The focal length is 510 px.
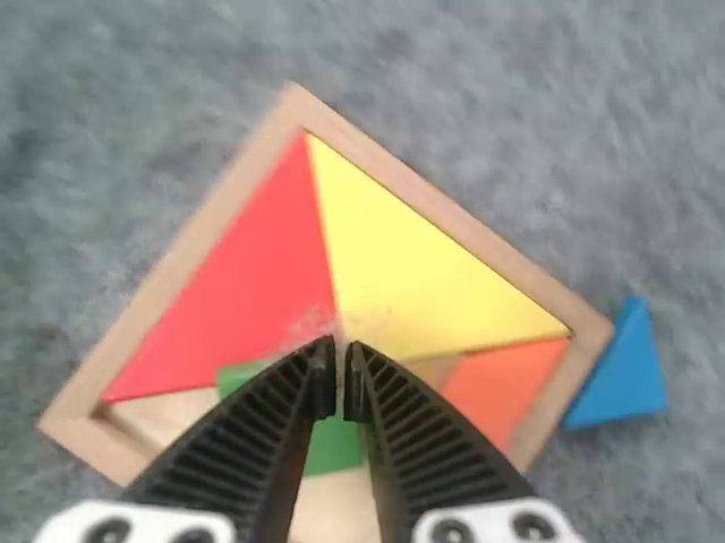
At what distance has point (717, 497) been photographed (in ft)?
0.579

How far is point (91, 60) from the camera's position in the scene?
0.535ft

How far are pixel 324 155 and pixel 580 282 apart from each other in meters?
0.095

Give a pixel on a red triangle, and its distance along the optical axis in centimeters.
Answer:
[244,294], 15.2 centimeters

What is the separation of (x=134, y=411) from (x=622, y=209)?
0.170 meters

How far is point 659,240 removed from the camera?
0.585 ft

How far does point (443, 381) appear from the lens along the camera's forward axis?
0.514 ft

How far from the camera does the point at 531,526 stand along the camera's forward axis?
7.6 centimetres

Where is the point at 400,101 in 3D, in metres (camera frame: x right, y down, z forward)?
(0.014, -0.055, 0.171)

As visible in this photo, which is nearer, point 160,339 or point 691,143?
point 160,339

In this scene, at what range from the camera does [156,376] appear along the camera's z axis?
5.83 inches

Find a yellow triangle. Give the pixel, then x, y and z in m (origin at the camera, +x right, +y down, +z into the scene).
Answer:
(419, 272), at (0.019, 0.002, 0.158)

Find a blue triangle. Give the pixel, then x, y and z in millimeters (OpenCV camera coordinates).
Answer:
[623, 368], at (85, 33, 165)

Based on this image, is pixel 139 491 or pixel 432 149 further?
pixel 432 149

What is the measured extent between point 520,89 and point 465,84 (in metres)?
0.019

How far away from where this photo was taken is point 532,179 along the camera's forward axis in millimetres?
174

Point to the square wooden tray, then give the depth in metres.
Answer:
(181, 255), 0.151 metres

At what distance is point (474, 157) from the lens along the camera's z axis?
17.2cm

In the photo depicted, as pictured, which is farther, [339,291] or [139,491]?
[339,291]

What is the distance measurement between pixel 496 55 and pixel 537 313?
0.088 meters

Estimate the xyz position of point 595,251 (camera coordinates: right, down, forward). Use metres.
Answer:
(0.081, -0.005, 0.175)
